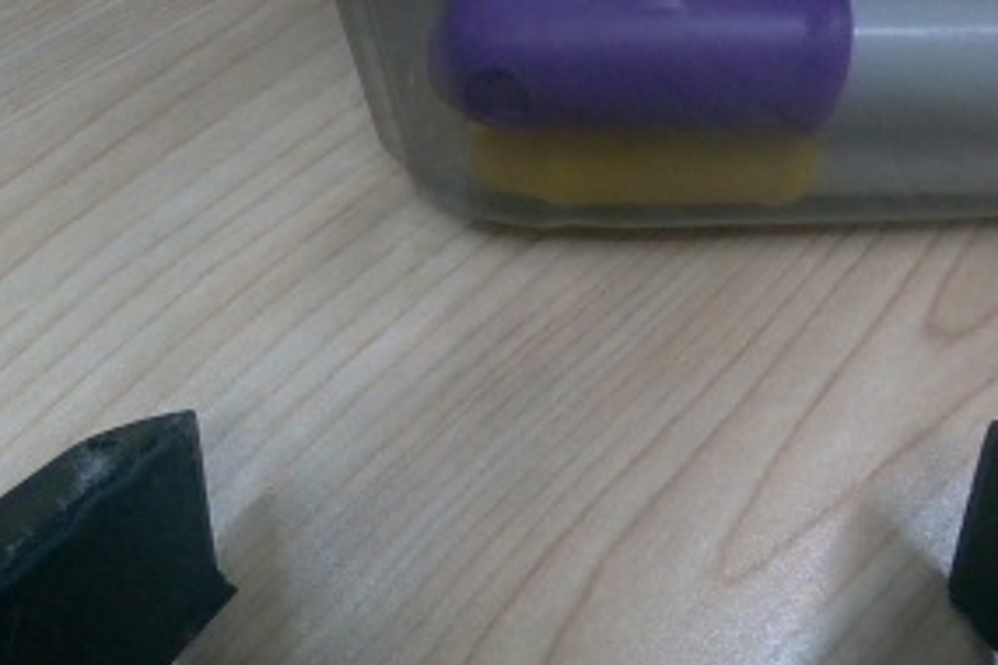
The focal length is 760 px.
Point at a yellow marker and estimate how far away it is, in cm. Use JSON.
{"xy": [558, 166], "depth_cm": 10.5}
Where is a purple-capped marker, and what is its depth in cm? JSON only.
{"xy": [541, 61], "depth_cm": 8.6}
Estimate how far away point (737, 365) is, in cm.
11.1
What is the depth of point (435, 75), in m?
0.091
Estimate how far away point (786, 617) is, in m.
0.096
